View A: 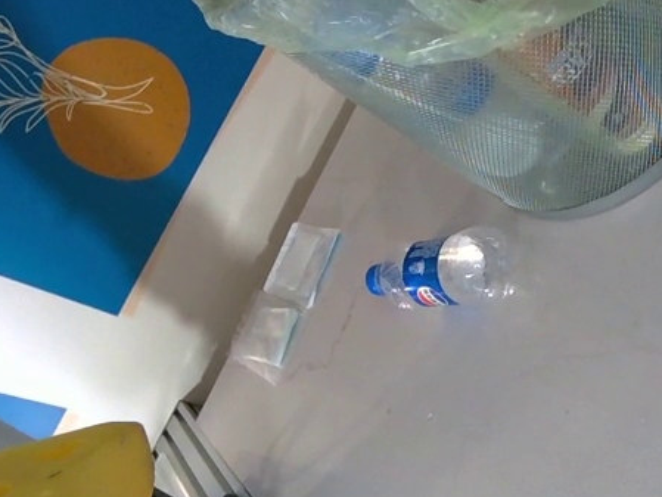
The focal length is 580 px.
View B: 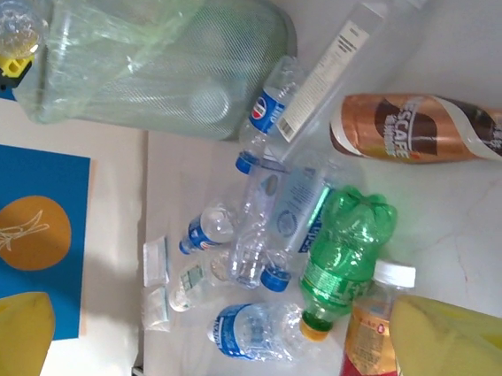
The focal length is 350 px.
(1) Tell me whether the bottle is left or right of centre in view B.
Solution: right
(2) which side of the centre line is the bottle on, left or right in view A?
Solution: right
